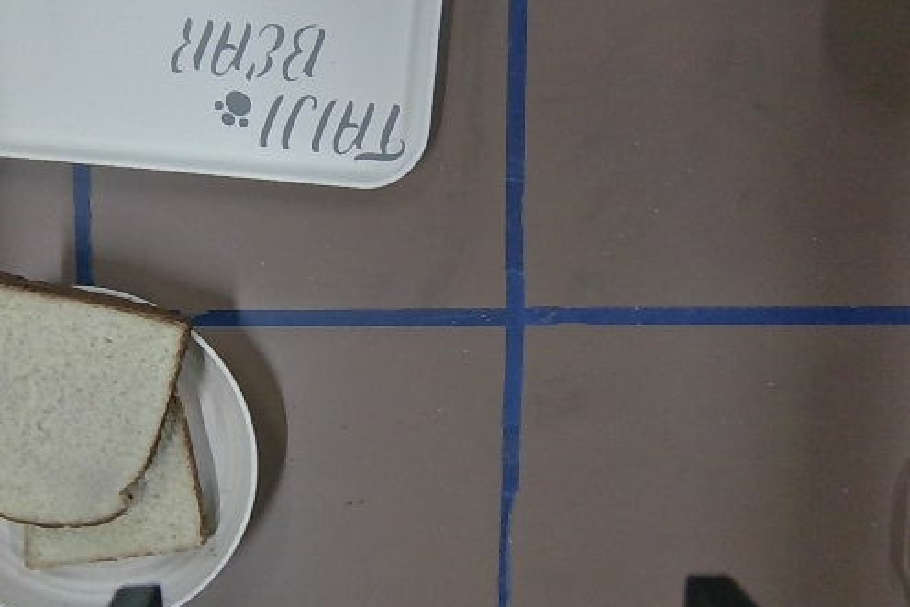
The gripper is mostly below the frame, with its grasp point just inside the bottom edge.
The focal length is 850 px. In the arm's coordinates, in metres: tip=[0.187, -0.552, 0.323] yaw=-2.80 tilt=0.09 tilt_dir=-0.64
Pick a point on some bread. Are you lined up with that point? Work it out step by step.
Bread: pixel (72, 369)
Going straight down, the gripper lands at: (407, 370)
Offset right in the image ≈ -0.172 m
Offset up in the image ≈ 0.010 m
Image right, in the arm's axes = (cos(yaw), sin(yaw)) = (cos(-2.80), sin(-2.80)) = (-0.942, -0.335)
Image up, in the arm's axes = (-sin(yaw), cos(yaw)) = (0.335, -0.942)
Move = offset right * image right + offset up * image up = -0.172 * (-0.942, -0.335) + 0.010 * (0.335, -0.942) = (0.165, 0.048) m
Target = tip + move = (0.187, -0.552) + (0.165, 0.048) = (0.352, -0.504) m
Length of the move = sqrt(0.165^2 + 0.048^2) = 0.172 m
Lined up (within 0.02 m)? 0.172 >= 0.02, so no
